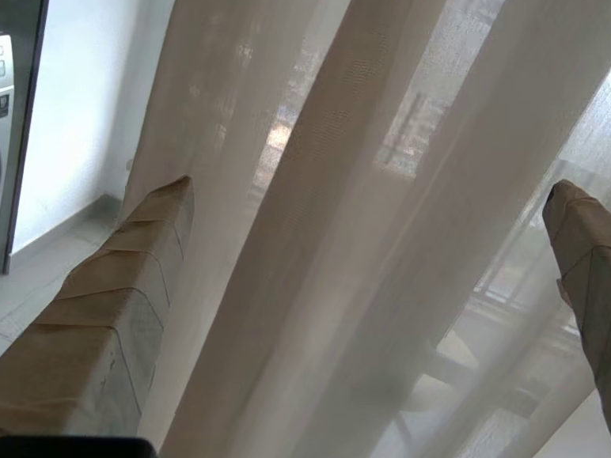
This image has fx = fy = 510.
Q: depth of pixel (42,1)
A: 1.3 meters
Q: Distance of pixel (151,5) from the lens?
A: 1.8 meters
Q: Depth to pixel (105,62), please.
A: 1.8 meters
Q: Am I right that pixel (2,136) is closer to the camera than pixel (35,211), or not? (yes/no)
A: yes
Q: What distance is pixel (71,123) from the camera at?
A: 1.7 meters
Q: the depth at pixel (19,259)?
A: 1.8 meters
